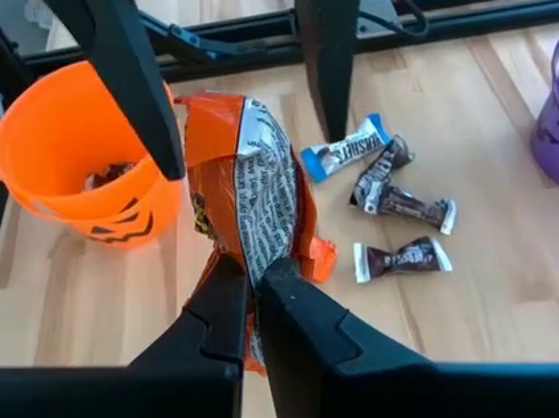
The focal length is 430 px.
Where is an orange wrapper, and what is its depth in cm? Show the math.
Position in the image: (251, 194)
Edge pixels: (211, 92), (273, 260)
Apparent size = sqrt((273 - 211)^2 + (260 - 92)^2) = 179 px
Physical size ≈ 4.1 cm
Depth = focal length * physical size / apparent size = 430 * 4.1 / 179 = 9.8 cm
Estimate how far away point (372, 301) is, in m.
0.35
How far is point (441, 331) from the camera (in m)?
0.33
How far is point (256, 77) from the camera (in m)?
0.50
